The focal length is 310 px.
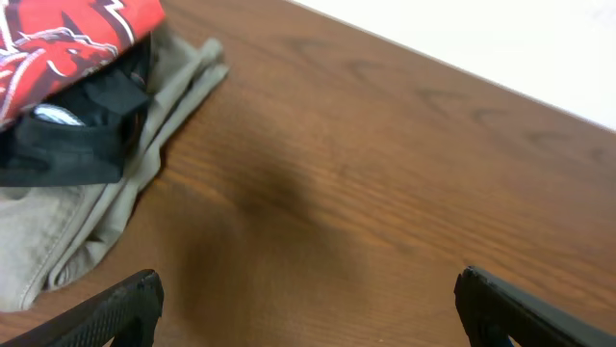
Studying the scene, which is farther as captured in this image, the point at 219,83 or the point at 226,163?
the point at 219,83

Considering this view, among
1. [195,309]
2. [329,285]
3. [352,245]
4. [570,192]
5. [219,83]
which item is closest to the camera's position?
[195,309]

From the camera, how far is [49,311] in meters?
0.20

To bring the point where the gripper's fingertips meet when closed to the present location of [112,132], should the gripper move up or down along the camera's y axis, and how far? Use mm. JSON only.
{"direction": "up", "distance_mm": 59}

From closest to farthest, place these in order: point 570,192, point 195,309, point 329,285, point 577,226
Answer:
point 195,309
point 329,285
point 577,226
point 570,192

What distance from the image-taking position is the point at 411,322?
0.28 m

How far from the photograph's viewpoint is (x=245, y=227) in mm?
274

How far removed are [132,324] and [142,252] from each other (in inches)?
7.11

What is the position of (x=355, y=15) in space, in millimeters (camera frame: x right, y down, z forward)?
(69, -242, 477)

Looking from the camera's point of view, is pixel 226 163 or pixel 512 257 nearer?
pixel 226 163

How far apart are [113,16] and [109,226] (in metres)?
0.14

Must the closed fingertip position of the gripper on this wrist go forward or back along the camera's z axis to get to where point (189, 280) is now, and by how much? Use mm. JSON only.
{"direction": "forward", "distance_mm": 144}

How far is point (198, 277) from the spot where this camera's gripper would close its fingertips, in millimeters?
177

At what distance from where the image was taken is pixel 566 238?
1.295 ft

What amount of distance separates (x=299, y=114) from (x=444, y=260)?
0.22 m

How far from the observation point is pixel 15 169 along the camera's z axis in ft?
0.56

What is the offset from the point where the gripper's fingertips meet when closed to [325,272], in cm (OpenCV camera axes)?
(1.4, 5.3, 18.2)

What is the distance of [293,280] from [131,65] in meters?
0.21

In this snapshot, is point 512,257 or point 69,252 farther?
point 512,257

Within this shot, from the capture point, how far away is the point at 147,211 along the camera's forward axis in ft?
0.84

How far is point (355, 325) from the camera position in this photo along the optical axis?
0.26 m

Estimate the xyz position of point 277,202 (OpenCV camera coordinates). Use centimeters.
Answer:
(-3.1, 2.7, 29.6)

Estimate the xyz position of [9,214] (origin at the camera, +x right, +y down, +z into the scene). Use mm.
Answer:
(-167, 22, 171)

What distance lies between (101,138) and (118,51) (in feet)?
0.21

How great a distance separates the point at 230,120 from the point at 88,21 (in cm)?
15.4

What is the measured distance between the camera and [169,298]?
230mm

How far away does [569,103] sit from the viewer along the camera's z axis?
21.46 inches
